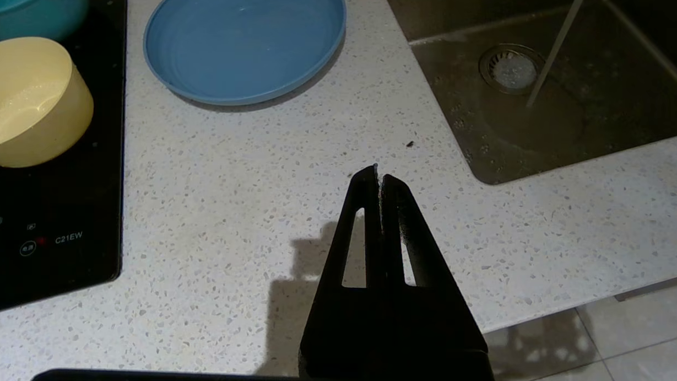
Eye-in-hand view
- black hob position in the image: (54, 240)
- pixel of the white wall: not in view
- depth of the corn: corn not visible
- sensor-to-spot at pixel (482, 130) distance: 60.0 centimetres
